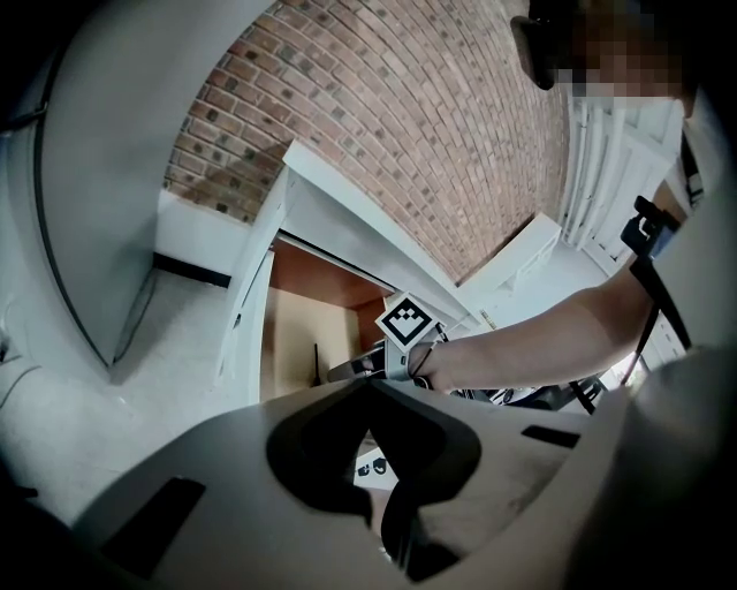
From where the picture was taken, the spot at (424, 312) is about 23 cm away.
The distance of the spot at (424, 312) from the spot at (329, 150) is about 69 cm.
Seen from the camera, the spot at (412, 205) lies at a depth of 86 cm.
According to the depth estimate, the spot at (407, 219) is 92 cm from the camera.
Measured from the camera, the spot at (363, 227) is 23 cm away.
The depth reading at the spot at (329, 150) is 54 cm.
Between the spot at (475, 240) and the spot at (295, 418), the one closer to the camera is the spot at (295, 418).
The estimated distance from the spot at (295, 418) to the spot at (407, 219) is 101 cm.
